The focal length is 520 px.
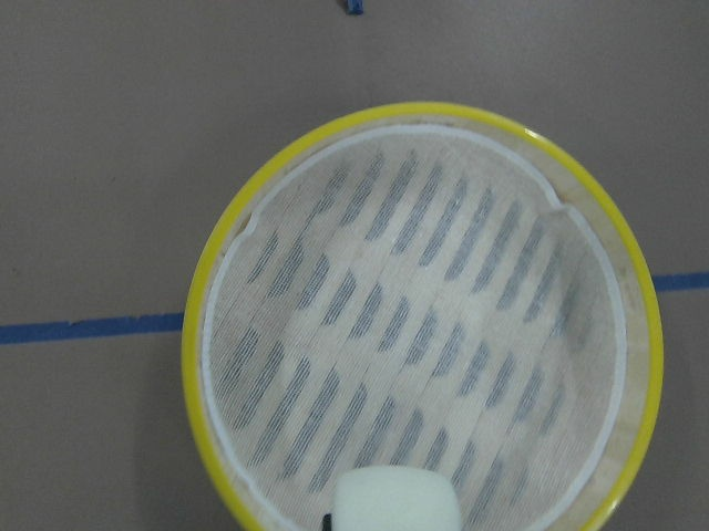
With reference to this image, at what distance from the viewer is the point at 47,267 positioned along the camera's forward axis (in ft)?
0.915

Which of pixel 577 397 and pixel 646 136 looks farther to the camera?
pixel 646 136

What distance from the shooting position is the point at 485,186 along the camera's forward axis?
0.282m

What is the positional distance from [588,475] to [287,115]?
0.832 feet

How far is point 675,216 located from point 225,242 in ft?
0.898

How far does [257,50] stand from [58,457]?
0.251 m

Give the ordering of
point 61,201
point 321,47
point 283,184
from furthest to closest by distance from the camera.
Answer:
point 321,47
point 61,201
point 283,184

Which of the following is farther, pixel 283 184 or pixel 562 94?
pixel 562 94

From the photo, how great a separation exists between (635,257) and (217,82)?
24.7 cm

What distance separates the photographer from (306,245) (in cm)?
27.2

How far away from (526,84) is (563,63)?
29 millimetres

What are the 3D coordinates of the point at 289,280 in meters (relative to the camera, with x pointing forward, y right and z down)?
(0.269, -0.034, 0.006)

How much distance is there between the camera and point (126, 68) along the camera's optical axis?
0.972ft

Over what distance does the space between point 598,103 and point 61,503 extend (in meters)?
0.386

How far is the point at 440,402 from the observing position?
0.891ft

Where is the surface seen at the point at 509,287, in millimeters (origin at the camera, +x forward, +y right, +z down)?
(283, 85, 10)

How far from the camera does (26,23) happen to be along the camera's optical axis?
0.293 meters

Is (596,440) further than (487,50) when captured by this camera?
No

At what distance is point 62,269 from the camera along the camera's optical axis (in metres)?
0.280

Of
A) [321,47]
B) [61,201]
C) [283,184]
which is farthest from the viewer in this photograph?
[321,47]

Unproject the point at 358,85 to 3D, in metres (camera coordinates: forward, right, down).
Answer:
(0.309, 0.002, -0.110)

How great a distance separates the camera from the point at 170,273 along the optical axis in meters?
0.285

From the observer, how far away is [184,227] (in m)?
0.288
